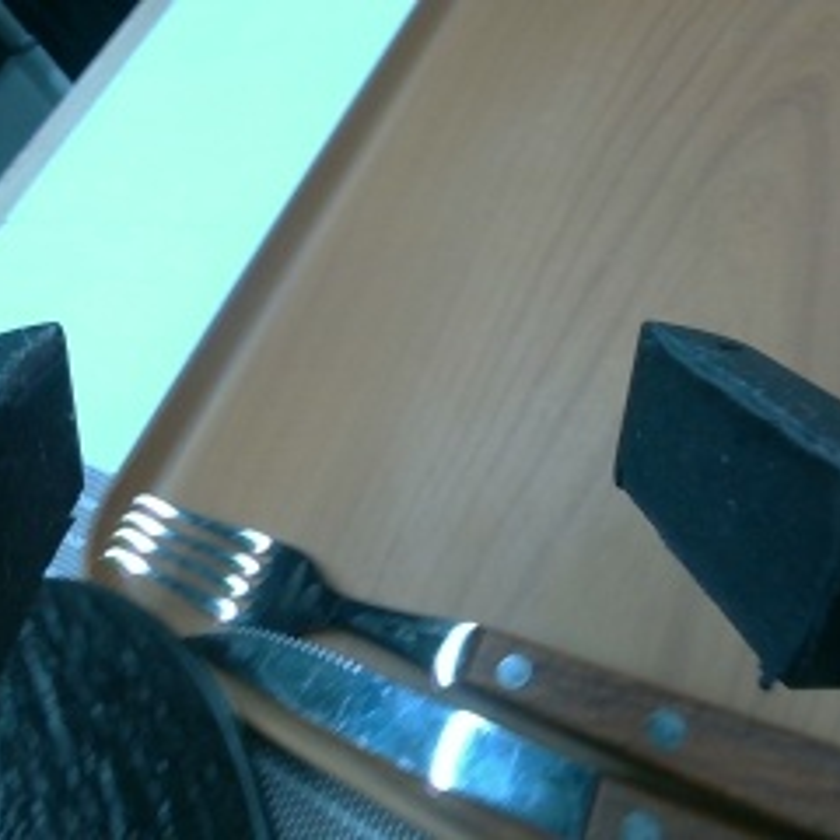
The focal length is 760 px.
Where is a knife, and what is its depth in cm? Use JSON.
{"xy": [474, 761], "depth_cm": 14.5}
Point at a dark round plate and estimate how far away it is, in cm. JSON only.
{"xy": [96, 754], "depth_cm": 18.2}
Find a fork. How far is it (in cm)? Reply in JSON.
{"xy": [253, 582], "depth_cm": 19.6}
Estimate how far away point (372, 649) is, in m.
0.171
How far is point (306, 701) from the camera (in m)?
0.169
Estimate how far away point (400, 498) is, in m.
0.189
